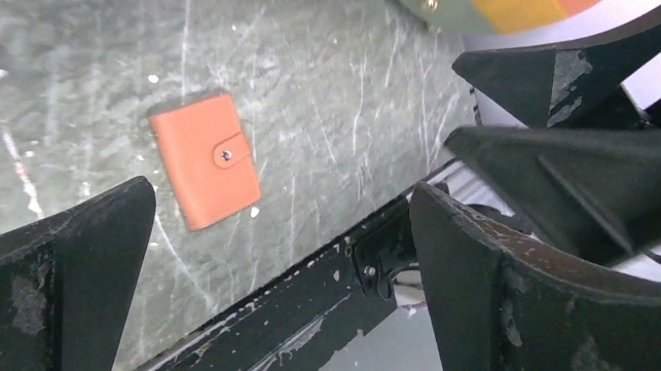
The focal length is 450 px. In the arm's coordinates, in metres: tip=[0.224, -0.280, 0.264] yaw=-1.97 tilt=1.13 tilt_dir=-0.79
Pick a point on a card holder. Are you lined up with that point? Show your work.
Card holder: pixel (205, 146)
Going straight down, the gripper lands at: (85, 180)
Gap right in the image ≈ 0.092 m
Gap up in the image ≈ 0.031 m
Image right, in the arm's axes = (cos(yaw), sin(yaw)) = (cos(-1.97), sin(-1.97)) = (-0.389, -0.921)
Image up, in the arm's axes = (-sin(yaw), cos(yaw)) = (0.921, -0.389)
Move = gap right · image right + gap up · image up = 0.092 · (-0.389, -0.921) + 0.031 · (0.921, -0.389) = (-0.007, -0.097) m
New position = tip + move = (0.224, -0.280) + (-0.007, -0.097) = (0.217, -0.377) m
Length of the move = √((-0.007)² + (-0.097)²) = 0.097 m
Lined up (within 0.02 m)? 0.097 ≥ 0.02, so no
